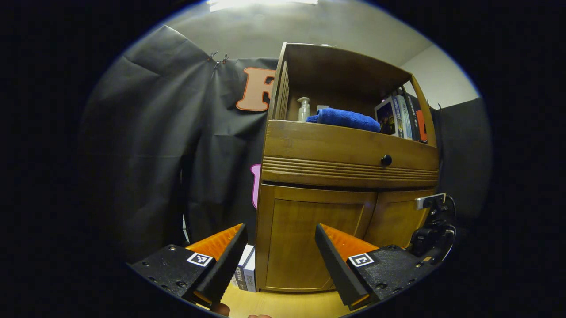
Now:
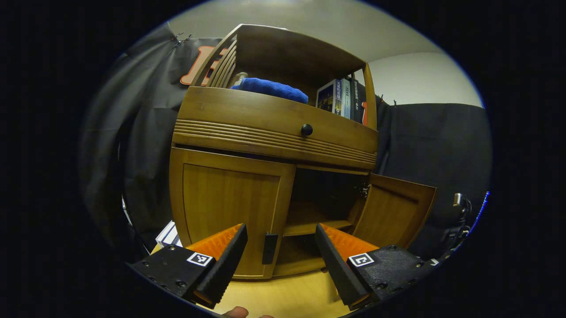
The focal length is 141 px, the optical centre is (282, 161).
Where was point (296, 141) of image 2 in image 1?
[378, 171]
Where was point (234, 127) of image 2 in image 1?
[323, 164]
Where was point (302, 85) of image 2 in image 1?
[357, 102]
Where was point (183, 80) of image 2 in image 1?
[239, 105]
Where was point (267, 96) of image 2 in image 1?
[347, 129]
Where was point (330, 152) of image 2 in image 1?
[403, 178]
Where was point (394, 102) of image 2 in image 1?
[439, 106]
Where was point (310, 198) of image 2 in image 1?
hidden
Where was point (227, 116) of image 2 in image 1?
[315, 152]
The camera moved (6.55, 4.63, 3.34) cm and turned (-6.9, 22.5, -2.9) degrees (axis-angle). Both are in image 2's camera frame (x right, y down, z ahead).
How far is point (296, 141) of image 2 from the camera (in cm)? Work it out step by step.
In image 1: (378, 171)
Lens distortion: too large to triangulate
Depth by eye ≈ 29.7 cm
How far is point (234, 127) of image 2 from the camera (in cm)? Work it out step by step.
In image 1: (323, 164)
Lens distortion: too large to triangulate
Depth by eye ≈ 25.8 cm
